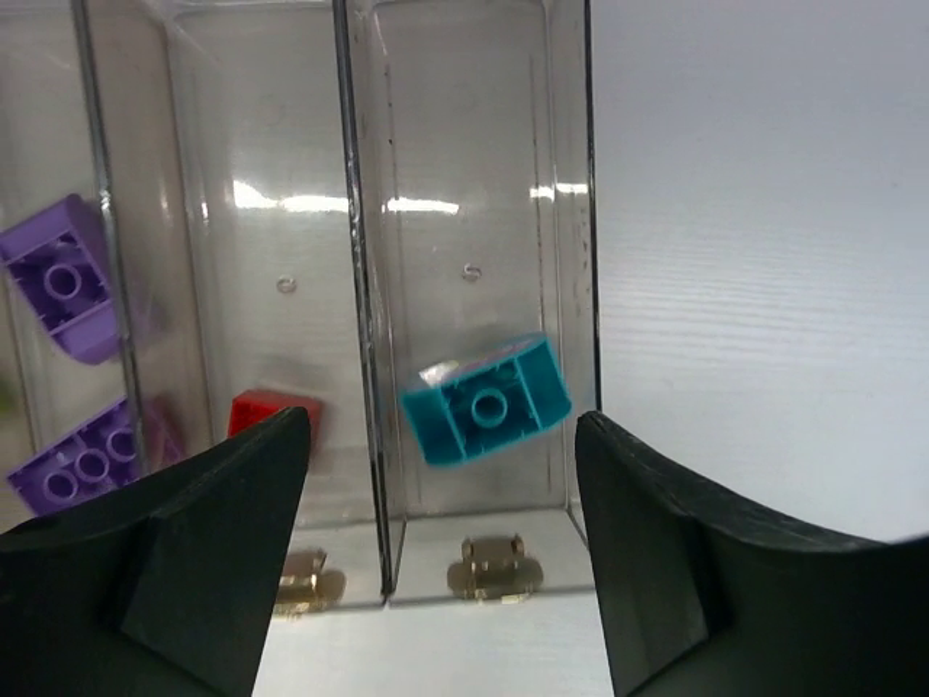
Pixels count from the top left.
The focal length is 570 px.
After a 6 centimeters push forward along its pointing axis, is the end effector still shy of the purple brick @ <52, 253>? Answer yes or no. Answer: Yes.
How far must I translate sideways so my jaws align with the purple brick @ <52, 253>? Answer: Left 15.1 centimeters.
